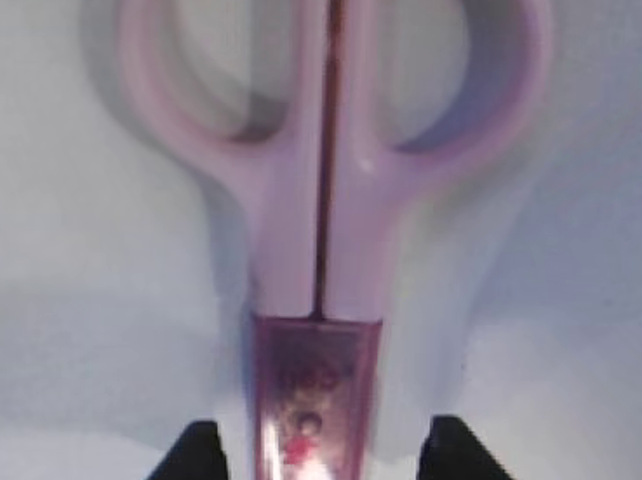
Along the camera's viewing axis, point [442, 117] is 11.1 cm out.
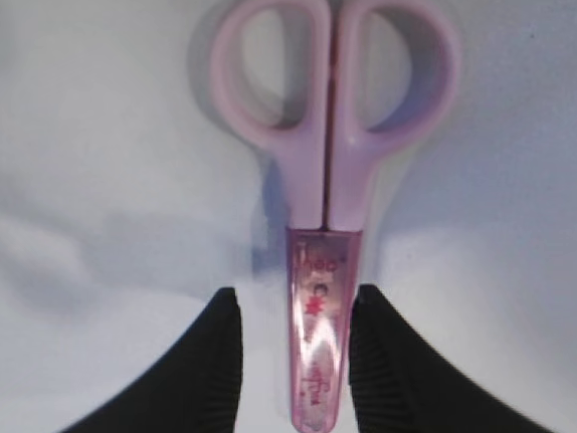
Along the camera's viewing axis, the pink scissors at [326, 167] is 11.4 cm out.
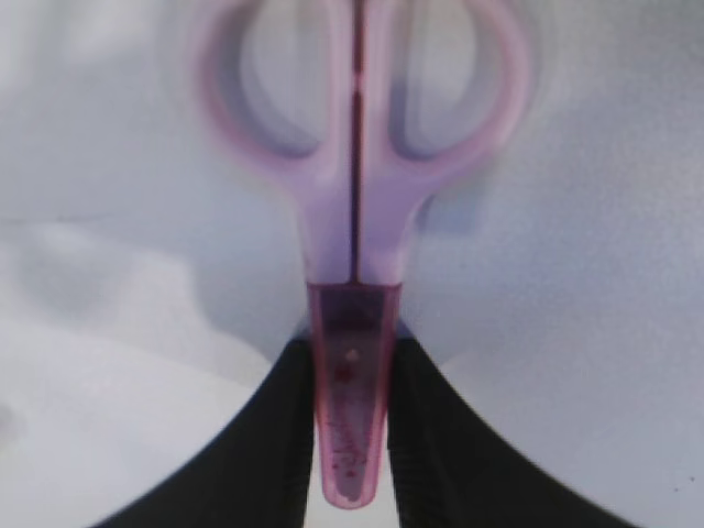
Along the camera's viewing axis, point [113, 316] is 11.5 cm out.
